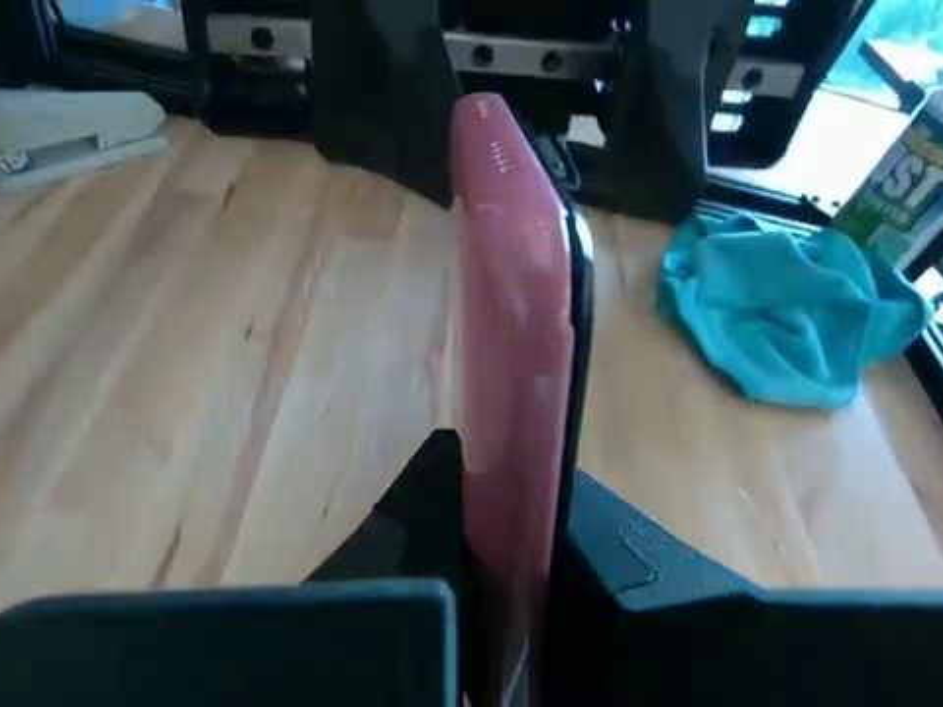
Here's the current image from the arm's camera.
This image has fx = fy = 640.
Is the microfiber cloth's width bigger than 80 mm? (yes/no)
yes
Check which of the microfiber cloth and the pink phone is farther from the camera.
the microfiber cloth
how far is the microfiber cloth located at (796, 311) from the pink phone located at (525, 236) in real life
A rough figure will do.
approx. 455 mm
